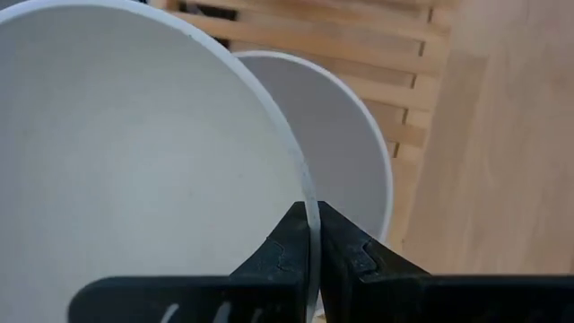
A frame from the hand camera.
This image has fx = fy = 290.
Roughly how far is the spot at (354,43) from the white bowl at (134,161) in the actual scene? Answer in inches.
Roughly 7.2in.

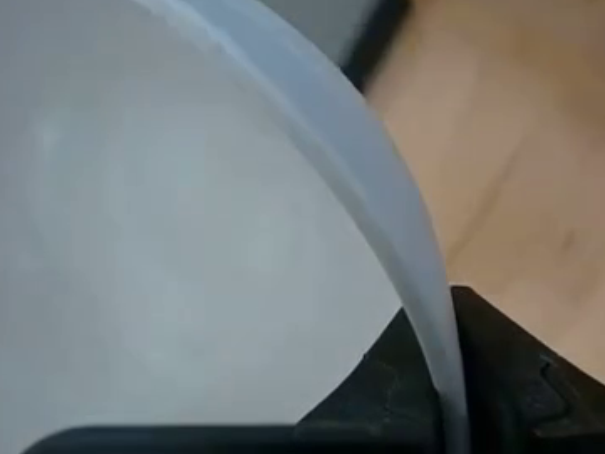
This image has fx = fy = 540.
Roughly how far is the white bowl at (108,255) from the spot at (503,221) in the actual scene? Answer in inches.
Roughly 10.2in.

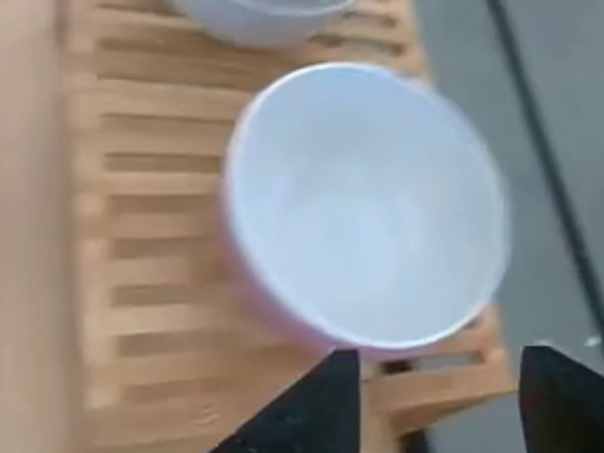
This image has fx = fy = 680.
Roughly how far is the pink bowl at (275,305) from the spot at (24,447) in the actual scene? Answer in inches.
Roughly 10.5in.

